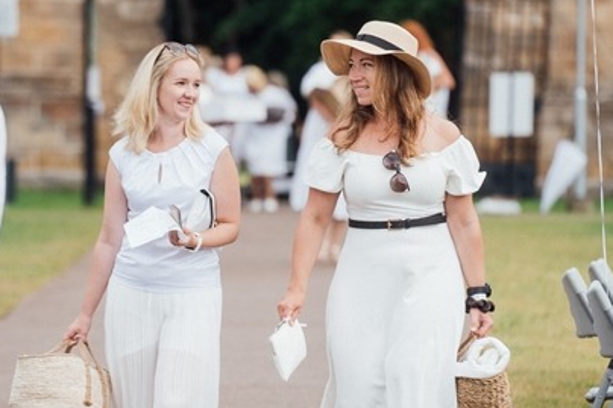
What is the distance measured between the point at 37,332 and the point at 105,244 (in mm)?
9657

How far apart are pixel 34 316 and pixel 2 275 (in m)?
4.02

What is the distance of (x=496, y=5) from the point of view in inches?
1542

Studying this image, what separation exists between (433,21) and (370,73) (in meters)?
42.5

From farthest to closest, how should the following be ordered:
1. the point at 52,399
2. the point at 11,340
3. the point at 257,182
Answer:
the point at 257,182
the point at 11,340
the point at 52,399

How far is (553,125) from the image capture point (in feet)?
126

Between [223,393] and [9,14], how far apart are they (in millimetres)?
19940

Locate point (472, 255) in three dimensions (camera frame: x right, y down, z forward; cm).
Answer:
(55, 17, 1068)

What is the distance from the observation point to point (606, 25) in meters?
38.9

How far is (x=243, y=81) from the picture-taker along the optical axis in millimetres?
37753

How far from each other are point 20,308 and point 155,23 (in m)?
18.1

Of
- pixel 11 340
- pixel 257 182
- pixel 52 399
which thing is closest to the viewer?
pixel 52 399

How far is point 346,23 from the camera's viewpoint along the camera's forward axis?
55120 millimetres

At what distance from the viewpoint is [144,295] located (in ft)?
34.6

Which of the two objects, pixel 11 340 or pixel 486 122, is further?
pixel 486 122

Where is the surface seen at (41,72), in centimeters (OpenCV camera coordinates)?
(-328, -164, 3985)

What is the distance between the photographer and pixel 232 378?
17752mm

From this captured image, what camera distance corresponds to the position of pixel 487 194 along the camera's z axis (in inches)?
1498

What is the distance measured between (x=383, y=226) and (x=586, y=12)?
90.5 feet

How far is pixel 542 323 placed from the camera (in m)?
21.0

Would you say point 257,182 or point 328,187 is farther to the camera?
point 257,182

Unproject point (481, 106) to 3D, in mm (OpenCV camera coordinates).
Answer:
(2101, -1164, 38649)

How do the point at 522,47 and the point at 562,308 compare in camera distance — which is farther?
the point at 522,47
